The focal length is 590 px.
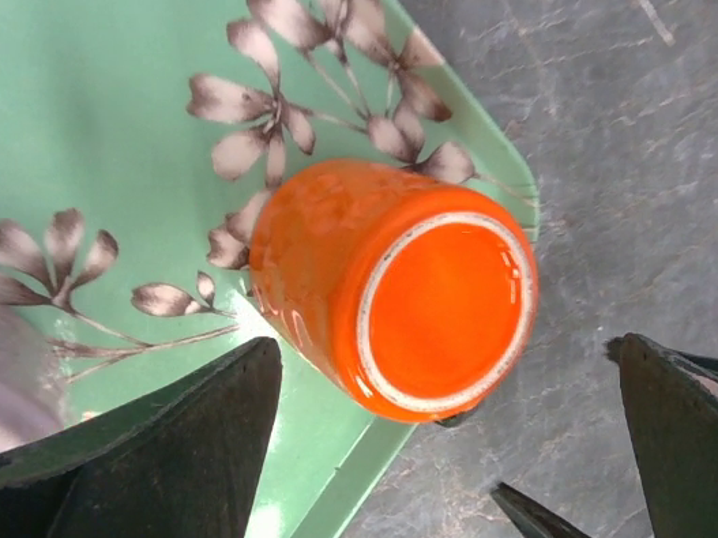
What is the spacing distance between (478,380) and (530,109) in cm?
16.0

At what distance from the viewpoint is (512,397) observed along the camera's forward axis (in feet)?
1.112

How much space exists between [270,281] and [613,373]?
25.8cm

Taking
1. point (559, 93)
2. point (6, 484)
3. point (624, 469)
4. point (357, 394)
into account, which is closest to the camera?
point (6, 484)

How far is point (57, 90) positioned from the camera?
0.694 feet

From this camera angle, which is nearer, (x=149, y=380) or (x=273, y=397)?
(x=273, y=397)

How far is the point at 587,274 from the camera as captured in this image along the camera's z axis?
34.3cm

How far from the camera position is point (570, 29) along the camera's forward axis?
0.973 feet

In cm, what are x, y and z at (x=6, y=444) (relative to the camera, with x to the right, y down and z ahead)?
(-7.9, 4.0, 14.7)

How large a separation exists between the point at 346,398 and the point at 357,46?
0.159 m

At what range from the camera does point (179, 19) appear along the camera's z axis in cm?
22.1

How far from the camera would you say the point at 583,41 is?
11.91 inches

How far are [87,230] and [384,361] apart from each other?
11.7cm

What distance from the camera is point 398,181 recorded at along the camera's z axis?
202 mm

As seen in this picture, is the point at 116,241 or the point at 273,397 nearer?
the point at 273,397

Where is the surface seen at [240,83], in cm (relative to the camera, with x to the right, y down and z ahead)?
(-4.4, -7.0, 23.4)

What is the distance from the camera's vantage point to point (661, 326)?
0.386m

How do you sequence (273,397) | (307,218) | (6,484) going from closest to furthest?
(6,484)
(273,397)
(307,218)

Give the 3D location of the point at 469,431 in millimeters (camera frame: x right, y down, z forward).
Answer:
(63, 93, 330)

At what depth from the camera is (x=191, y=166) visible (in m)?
0.233

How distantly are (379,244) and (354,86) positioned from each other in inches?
3.96

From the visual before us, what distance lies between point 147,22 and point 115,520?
0.184m

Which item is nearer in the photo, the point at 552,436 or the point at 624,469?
the point at 552,436
